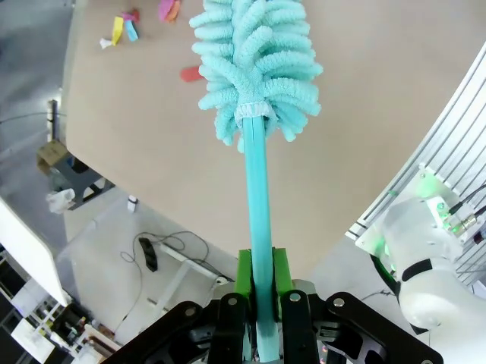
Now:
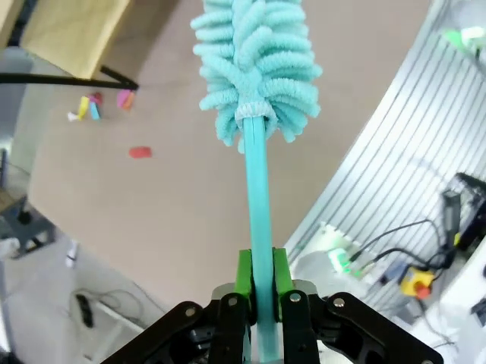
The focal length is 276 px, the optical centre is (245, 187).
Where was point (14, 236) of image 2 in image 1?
[69, 187]
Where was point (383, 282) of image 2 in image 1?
[476, 240]
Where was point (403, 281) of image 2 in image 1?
out of view
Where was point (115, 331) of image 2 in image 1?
[180, 274]
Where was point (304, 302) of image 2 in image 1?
on the gripper
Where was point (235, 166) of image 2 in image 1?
[324, 84]
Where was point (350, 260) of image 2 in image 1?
[449, 212]
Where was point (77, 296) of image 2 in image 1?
[141, 239]
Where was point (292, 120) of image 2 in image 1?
moved
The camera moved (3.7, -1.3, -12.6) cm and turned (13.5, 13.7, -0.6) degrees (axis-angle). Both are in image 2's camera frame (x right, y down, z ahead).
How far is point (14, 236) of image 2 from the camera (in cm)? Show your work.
Same point in image 1: (69, 187)
Lens distortion: too large to triangulate
Depth by eye ≈ 121.3 cm
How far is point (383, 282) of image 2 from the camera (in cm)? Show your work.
Same point in image 1: (476, 240)
Lens distortion: too large to triangulate
Depth by eye ≈ 68.1 cm
